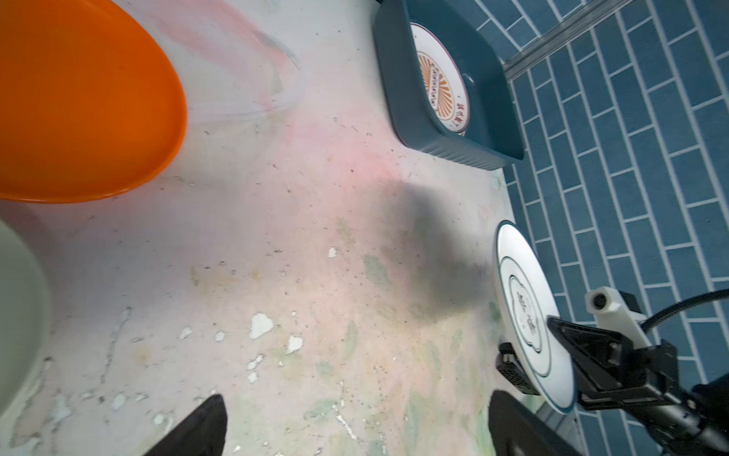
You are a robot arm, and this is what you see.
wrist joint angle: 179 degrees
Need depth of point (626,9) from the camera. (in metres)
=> 0.589 meters
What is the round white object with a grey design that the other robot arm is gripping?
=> a plate
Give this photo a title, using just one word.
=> Tableware
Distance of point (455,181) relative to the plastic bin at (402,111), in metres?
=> 0.179 meters
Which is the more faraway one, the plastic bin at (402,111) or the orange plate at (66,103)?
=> the plastic bin
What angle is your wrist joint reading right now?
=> 179 degrees
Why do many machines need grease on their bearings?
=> Grease reduces friction and wear between the moving parts.
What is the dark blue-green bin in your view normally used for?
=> holding or storing things
